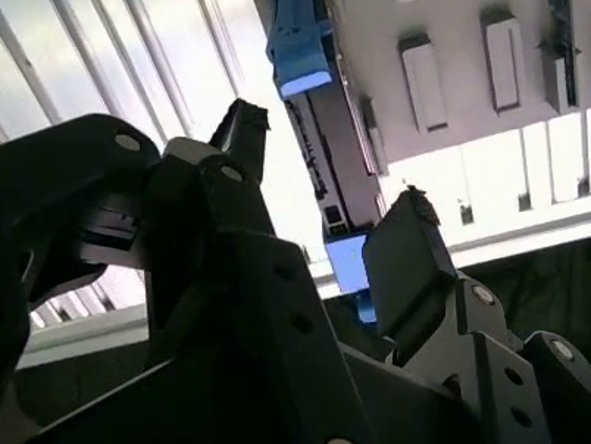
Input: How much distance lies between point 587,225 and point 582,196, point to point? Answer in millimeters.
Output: approximately 25 millimeters
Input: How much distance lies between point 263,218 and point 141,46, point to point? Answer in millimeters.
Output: approximately 275 millimeters
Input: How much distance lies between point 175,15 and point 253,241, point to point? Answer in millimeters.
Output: approximately 279 millimeters
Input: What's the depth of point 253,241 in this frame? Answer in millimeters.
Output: approximately 91 millimeters
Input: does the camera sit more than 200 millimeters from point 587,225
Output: yes
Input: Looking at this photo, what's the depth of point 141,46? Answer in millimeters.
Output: approximately 343 millimeters
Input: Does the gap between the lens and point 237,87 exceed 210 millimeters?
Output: yes
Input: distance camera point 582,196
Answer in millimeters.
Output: approximately 403 millimeters
